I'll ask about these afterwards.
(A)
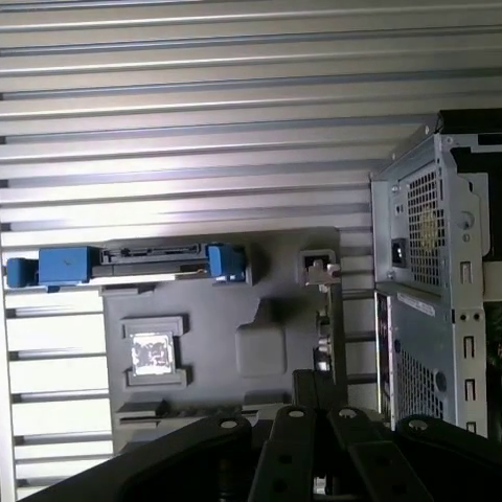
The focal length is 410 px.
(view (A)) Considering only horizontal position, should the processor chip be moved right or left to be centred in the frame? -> right
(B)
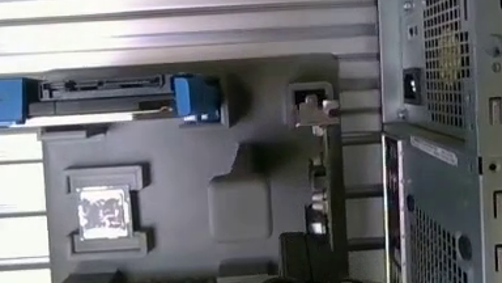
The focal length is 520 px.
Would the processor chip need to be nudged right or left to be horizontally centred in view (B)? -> right
